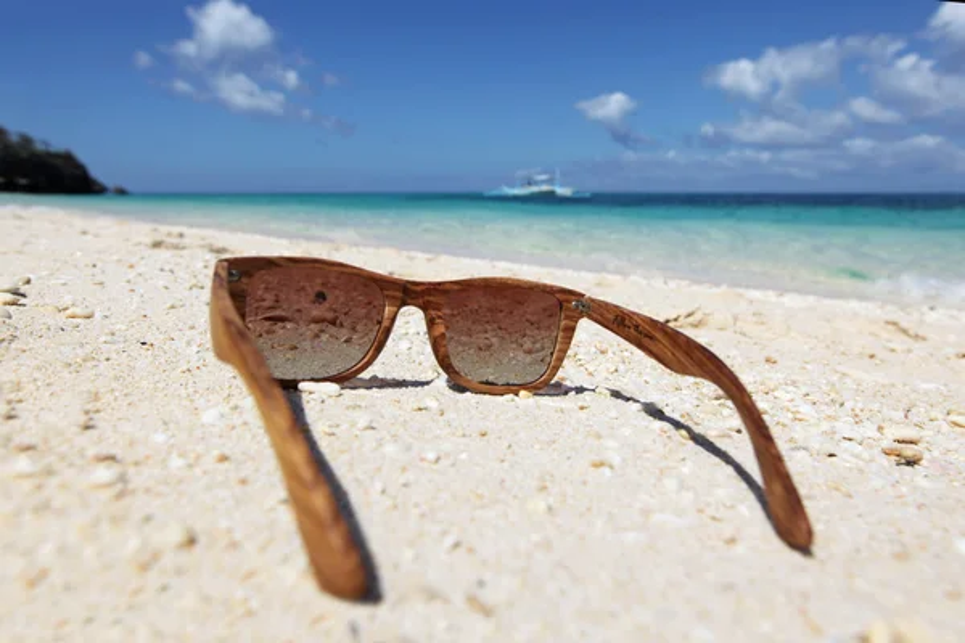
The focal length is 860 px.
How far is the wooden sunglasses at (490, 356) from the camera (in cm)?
35.3
